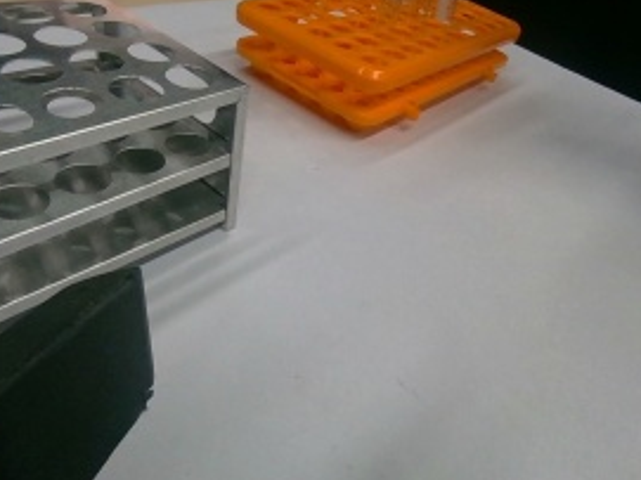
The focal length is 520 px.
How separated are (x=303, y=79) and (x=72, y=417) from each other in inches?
12.05

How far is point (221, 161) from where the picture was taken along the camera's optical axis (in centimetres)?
22.0

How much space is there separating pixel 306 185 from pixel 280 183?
1.5 cm

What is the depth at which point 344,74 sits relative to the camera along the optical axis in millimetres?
316

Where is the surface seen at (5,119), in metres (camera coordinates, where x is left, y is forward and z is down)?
(0.094, 0.160, -0.036)

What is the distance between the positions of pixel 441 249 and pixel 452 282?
0.078 feet

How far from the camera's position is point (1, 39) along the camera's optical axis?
195mm

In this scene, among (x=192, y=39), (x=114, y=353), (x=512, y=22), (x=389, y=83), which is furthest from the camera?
(x=512, y=22)

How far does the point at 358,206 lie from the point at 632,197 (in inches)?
8.51

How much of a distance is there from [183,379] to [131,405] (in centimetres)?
11.2

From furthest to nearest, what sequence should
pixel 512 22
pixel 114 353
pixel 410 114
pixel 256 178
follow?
1. pixel 512 22
2. pixel 410 114
3. pixel 256 178
4. pixel 114 353

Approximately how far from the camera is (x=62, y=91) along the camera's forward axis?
17.8 cm

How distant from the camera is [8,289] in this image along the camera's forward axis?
182mm

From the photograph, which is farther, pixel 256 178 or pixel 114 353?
pixel 256 178

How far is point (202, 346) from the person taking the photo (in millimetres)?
200

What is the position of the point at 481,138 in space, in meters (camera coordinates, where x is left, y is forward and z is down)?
(-0.120, 0.378, -0.076)

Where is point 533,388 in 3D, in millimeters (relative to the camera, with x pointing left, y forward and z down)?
(-92, 214, 64)

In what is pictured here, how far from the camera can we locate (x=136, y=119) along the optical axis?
175 mm

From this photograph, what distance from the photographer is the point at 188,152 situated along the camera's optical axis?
0.712ft

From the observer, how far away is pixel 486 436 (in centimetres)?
19.3

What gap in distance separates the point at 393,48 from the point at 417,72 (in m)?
0.024

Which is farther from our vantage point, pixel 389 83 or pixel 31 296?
pixel 389 83

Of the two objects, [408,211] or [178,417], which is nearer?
[178,417]
